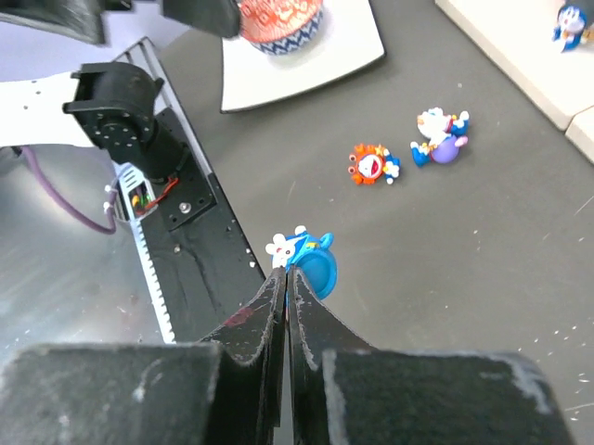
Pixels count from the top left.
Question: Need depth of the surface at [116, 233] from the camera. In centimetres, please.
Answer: It's 47.6 cm away.

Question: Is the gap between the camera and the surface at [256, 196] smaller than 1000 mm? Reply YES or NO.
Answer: YES.

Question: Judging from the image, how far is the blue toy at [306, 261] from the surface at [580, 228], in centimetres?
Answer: The distance is about 27.4 cm.

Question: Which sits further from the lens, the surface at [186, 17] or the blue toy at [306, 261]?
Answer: The surface at [186, 17], by depth.

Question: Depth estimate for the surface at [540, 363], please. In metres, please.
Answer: It's 0.273 m away.

